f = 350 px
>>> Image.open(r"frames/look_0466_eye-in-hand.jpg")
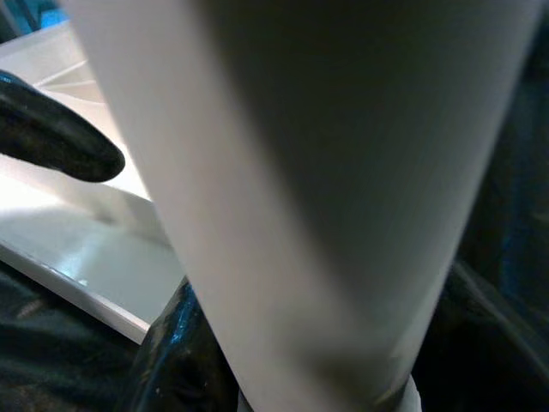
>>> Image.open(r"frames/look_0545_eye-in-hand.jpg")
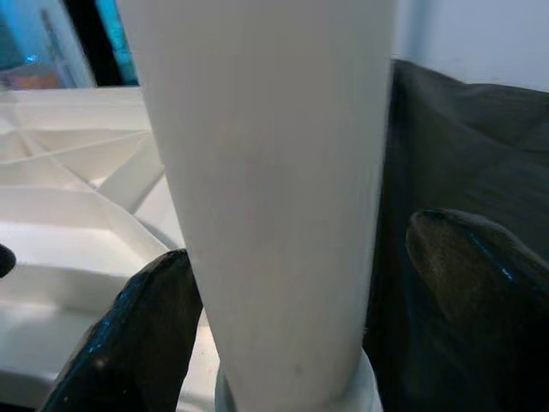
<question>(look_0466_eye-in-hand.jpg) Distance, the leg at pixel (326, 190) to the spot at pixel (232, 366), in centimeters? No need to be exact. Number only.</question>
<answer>4</answer>
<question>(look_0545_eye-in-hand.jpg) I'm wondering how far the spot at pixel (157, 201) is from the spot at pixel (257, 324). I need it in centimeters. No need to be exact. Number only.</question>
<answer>26</answer>
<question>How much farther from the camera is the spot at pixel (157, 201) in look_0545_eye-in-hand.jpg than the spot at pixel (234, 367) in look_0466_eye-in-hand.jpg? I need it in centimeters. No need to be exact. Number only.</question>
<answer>25</answer>
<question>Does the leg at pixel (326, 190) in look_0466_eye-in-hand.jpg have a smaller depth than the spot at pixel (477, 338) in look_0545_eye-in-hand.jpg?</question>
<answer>yep</answer>
